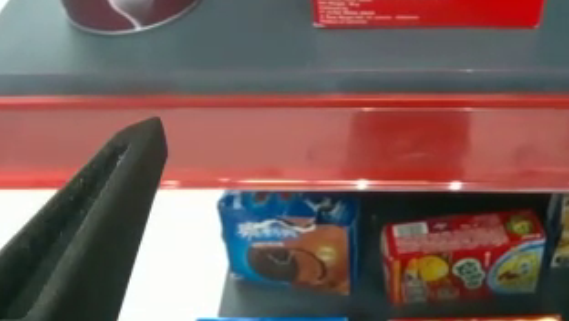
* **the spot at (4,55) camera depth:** 26.9 centimeters
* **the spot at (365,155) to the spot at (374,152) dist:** 0.4 centimeters
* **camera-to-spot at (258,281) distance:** 64.6 centimeters
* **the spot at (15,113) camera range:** 25.6 centimeters
